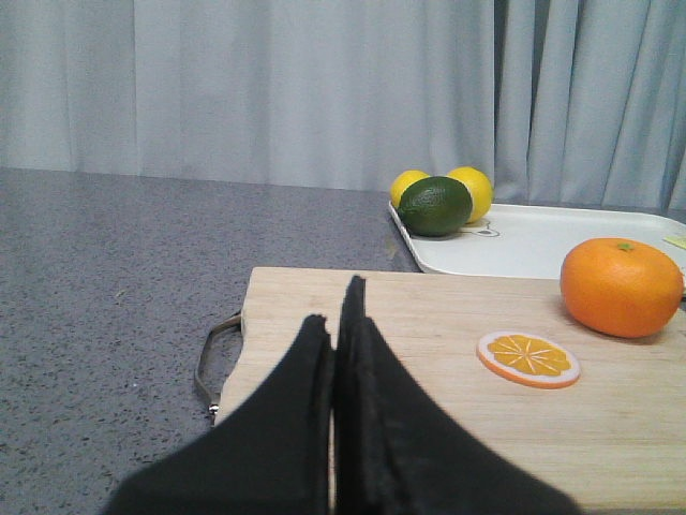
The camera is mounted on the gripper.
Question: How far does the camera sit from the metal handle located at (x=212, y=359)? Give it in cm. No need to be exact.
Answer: around 31 centimetres

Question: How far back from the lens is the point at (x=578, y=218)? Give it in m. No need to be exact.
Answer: around 0.71 metres

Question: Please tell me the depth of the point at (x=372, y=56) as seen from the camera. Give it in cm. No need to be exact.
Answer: around 72 centimetres

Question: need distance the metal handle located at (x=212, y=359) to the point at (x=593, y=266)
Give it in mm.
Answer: around 250 millimetres

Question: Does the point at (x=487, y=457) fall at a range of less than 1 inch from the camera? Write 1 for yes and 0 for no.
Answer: 0

